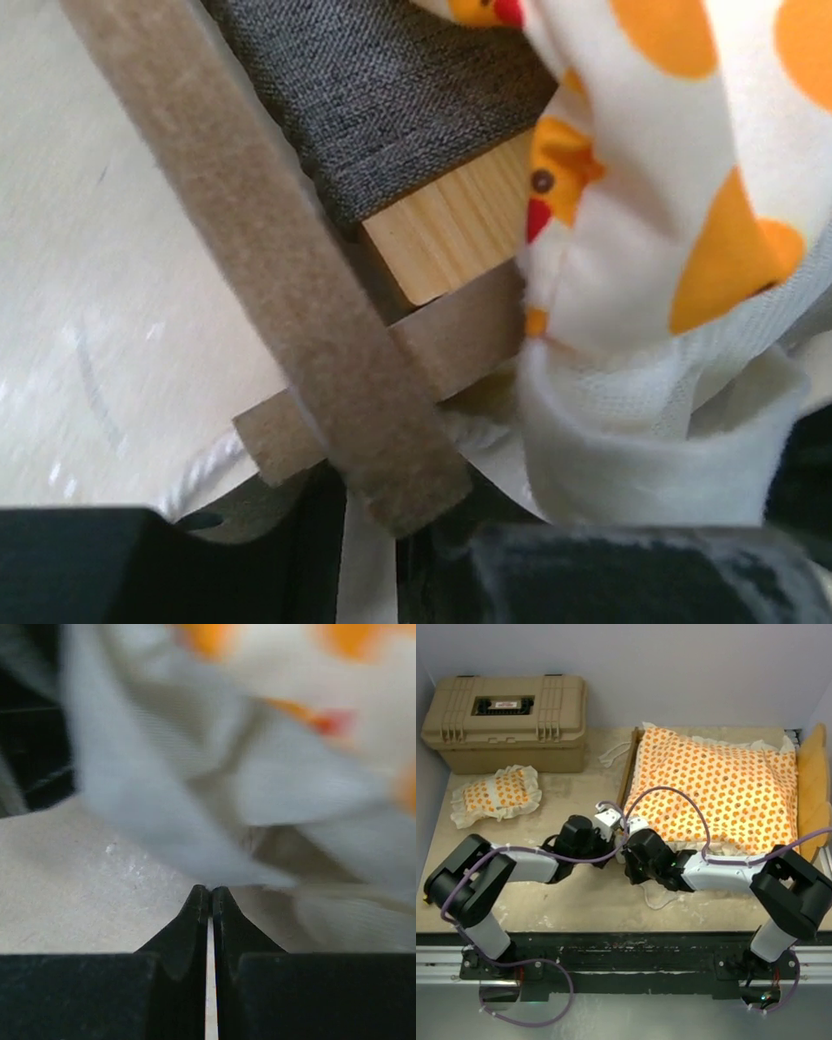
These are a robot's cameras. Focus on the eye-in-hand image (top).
1. Is the cushion at column 696, row 169 less than 10 centimeters from the camera? (Y/N)
Y
2. What's the camera's distance to pixel column 453, row 417?
Depth: 15.4 centimeters.
3. Please give distance of the cushion at column 696, row 169 from pixel column 453, row 417.
Somewhere around 10.9 centimeters.
4. Figure out whether pixel column 387, row 156 or pixel column 99, row 329 is nearer the camera.
Pixel column 387, row 156 is the nearer one.
5. What distance separates pixel column 238, row 256 from the camera?
I'd say 6.8 centimeters.
6. Find the distance between pixel column 214, row 187 and pixel column 238, row 256.
~0.9 centimeters
7. Work out how far pixel column 214, row 187 is from the camera's viewpoint.
It's about 6.7 centimeters away.
8. Find the distance between pixel column 350, row 306 and the camera.
7.0 centimeters, roughly.
